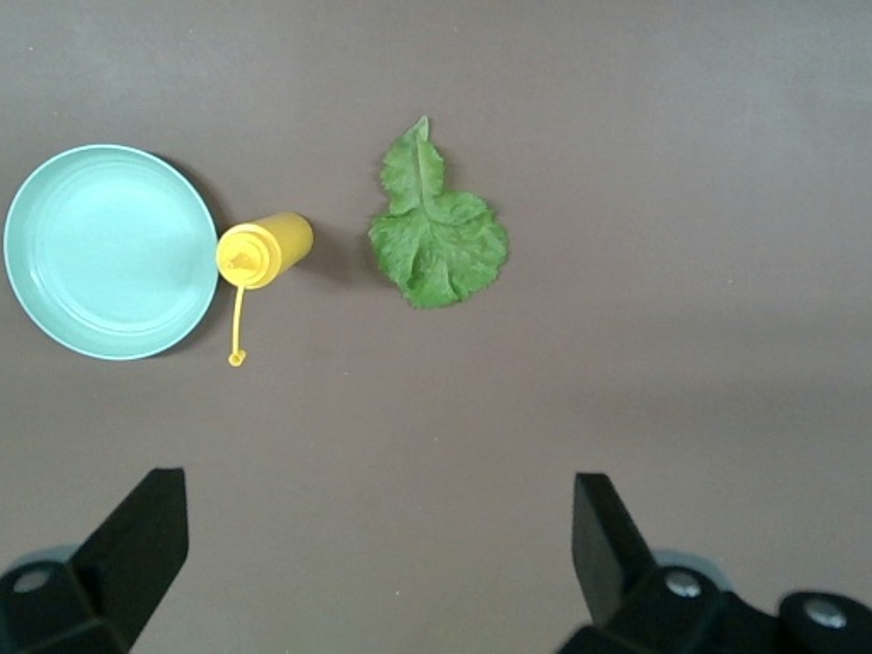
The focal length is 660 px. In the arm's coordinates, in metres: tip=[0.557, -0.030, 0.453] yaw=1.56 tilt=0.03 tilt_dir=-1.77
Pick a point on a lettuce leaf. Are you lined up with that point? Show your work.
Lettuce leaf: at (438, 240)
Where the gripper would land: (428, 260)
Offset right in the image: about 0.010 m
Offset up in the image: about 0.018 m
Image right, in the arm's axes = (cos(yaw), sin(yaw)) = (cos(1.56), sin(1.56)) = (0.011, 1.000)
Image up, in the arm's axes = (-sin(yaw), cos(yaw)) = (-1.000, 0.011)
Move = offset right * image right + offset up * image up = 0.010 * (0.011, 1.000) + 0.018 * (-1.000, 0.011) = (-0.018, 0.010) m
Goal = tip + move = (0.557, -0.030) + (-0.018, 0.010) = (0.539, -0.020) m
Distance to move = sqrt((-0.018)^2 + 0.010^2) = 0.021 m
Lined up (within 0.02 m)? 0.021 >= 0.02, so no
